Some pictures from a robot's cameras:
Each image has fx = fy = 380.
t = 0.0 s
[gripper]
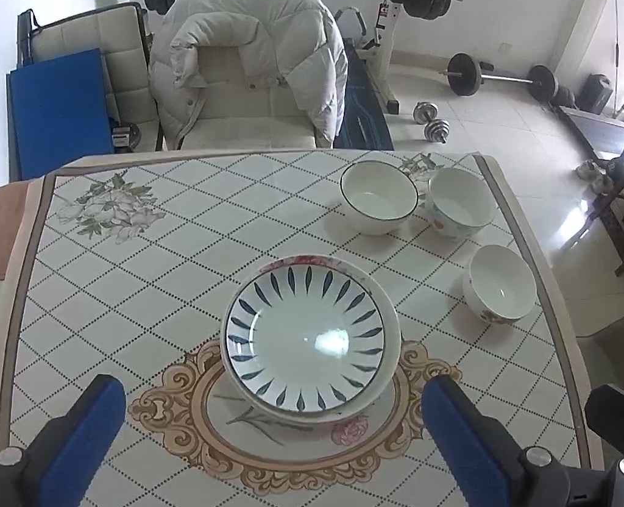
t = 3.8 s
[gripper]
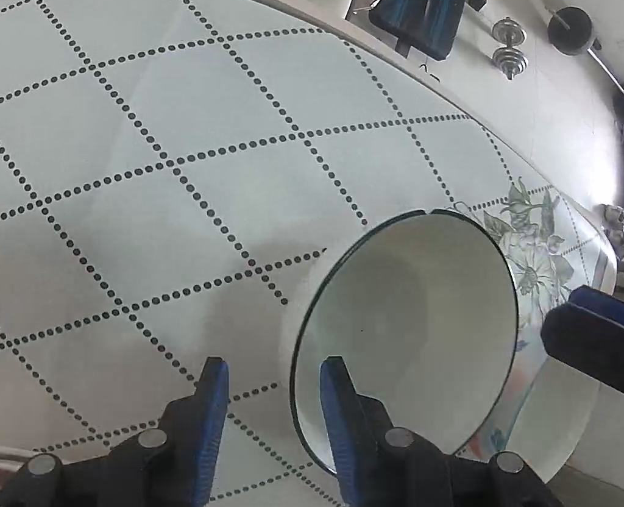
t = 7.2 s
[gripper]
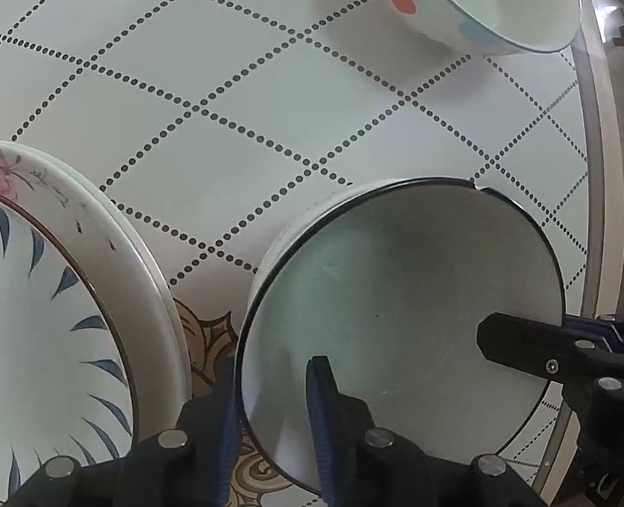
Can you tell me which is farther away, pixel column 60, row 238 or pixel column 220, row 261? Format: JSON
{"value": "pixel column 220, row 261"}

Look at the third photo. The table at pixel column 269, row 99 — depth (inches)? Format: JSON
{"value_in": 6.4}

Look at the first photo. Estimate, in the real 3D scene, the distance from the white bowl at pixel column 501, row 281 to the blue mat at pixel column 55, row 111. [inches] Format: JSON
{"value_in": 44.8}

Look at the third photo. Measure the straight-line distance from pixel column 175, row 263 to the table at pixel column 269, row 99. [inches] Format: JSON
{"value_in": 3.5}

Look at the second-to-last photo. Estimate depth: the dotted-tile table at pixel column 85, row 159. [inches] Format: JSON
{"value_in": 5.4}

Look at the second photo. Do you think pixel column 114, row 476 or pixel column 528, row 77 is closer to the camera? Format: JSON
{"value": "pixel column 114, row 476"}

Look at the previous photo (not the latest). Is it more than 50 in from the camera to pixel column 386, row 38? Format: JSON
{"value": false}

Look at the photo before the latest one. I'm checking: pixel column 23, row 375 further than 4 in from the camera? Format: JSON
{"value": true}

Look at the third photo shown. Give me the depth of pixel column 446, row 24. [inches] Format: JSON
{"value_in": 5.1}

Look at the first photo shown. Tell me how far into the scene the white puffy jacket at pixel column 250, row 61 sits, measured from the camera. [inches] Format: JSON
{"value_in": 37.9}

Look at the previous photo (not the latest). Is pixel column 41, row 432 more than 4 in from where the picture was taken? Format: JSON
{"value": true}

